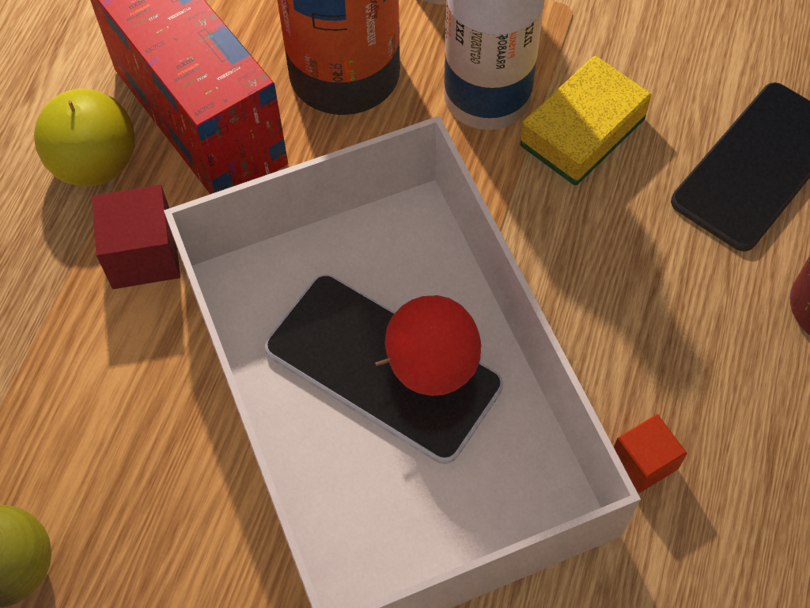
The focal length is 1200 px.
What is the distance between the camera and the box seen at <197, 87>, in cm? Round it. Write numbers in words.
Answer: Eighty-two centimetres.
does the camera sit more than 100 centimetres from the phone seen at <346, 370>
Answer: No.
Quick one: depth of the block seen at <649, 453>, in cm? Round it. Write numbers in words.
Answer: Seventy-six centimetres.
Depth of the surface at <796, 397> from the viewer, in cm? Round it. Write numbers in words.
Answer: Eighty-one centimetres.
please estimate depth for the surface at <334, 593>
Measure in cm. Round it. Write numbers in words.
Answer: Seventy-five centimetres.
